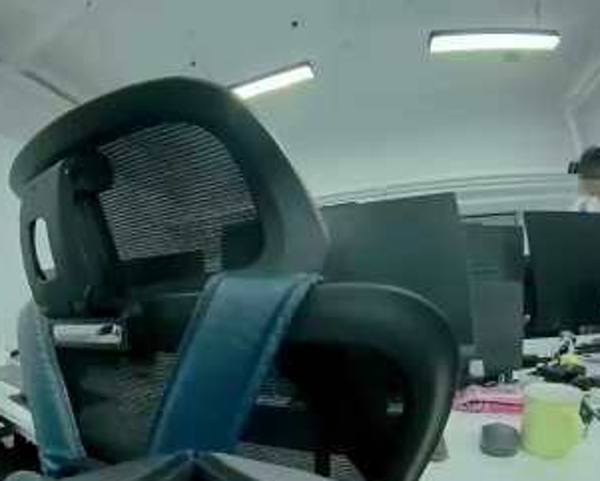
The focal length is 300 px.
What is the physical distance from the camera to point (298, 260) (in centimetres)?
23.4

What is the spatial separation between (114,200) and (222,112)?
0.113 meters

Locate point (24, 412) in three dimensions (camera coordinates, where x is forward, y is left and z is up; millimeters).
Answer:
(434, 631, -393)

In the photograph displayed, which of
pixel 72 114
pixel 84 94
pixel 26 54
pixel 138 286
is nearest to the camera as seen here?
pixel 72 114

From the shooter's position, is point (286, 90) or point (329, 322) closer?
point (329, 322)

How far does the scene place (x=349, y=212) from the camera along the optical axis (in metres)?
0.703

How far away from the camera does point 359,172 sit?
10.051ft

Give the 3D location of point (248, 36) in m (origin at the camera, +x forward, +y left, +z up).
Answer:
(2.461, 0.334, 1.764)

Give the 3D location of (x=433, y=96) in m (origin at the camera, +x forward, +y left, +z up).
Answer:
(2.942, -1.315, 1.372)

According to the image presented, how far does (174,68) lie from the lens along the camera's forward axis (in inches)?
101.93

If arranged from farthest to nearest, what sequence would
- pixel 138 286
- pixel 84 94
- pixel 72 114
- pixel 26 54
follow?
1. pixel 84 94
2. pixel 26 54
3. pixel 138 286
4. pixel 72 114

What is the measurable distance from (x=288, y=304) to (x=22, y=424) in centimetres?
71.5

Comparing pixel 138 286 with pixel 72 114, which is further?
pixel 138 286

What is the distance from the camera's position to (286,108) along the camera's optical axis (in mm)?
3008

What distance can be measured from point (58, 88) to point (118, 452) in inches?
130.17

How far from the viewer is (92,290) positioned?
17.5 centimetres

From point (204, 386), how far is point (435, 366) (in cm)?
14.5

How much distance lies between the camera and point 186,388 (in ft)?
0.530

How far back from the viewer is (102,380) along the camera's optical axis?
197 millimetres

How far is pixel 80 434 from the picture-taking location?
7.41 inches

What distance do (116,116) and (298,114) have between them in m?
3.057

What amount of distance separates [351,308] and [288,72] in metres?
2.625

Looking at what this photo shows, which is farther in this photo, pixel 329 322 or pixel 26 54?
pixel 26 54
